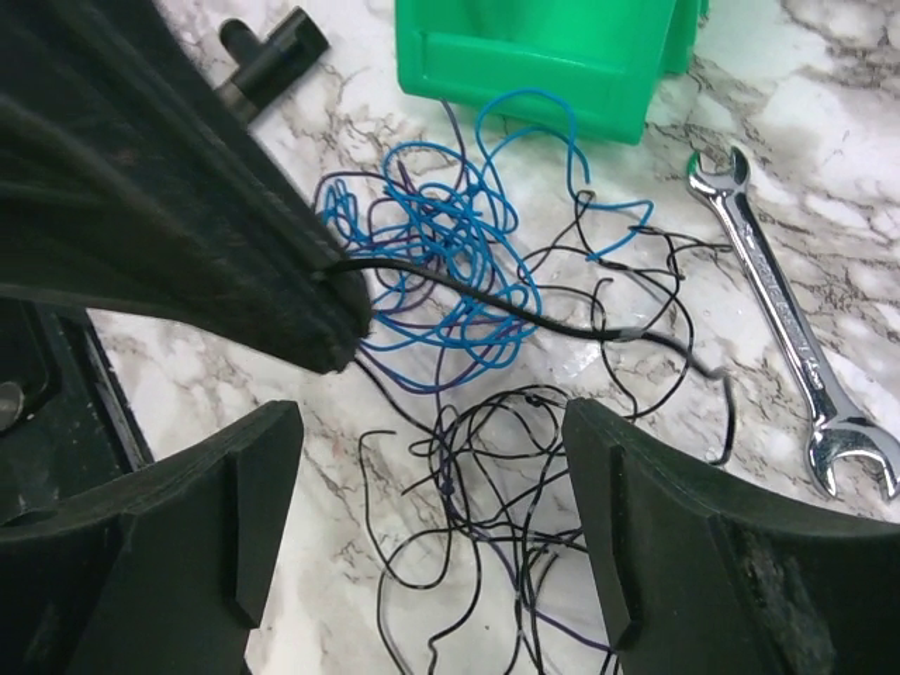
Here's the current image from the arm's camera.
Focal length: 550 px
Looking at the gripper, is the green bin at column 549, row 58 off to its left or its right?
right
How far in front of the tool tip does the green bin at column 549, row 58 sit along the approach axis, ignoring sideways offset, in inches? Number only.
5.9
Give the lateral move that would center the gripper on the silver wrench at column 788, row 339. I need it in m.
right: 0.134
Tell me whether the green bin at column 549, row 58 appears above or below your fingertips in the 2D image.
above
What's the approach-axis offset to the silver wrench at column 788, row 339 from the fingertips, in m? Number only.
0.053
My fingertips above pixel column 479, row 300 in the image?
no
